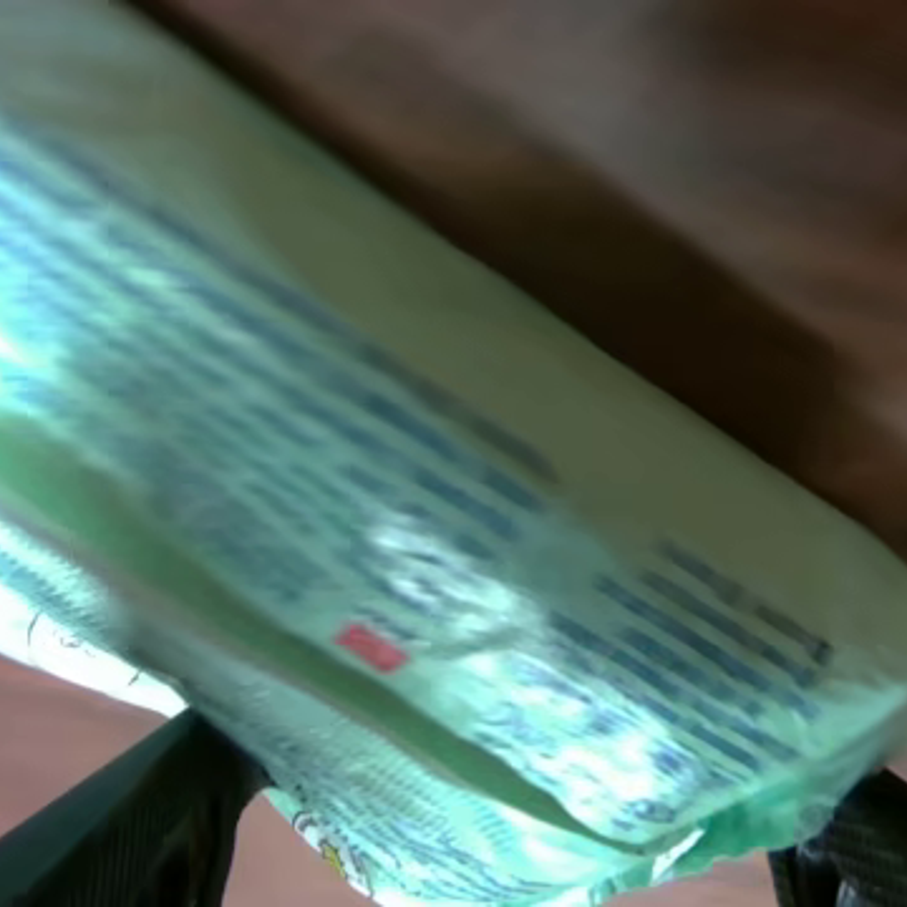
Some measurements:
**Question:** What vertical offset, in the gripper frame, lies between the packet seen at <139, 411> and the gripper's approach axis?
A: 4.6 centimetres down
B: 4.6 centimetres up
**Answer:** B

**Question:** Estimate the distance from the camera to the packet seen at <139, 411>.
A: 2.5 centimetres
B: 6.6 centimetres
C: 10.7 centimetres
D: 4.1 centimetres
**Answer:** B

**Question:** The packet seen at <139, 411> is on the left or the right of the end effector?
A: right
B: left
**Answer:** B

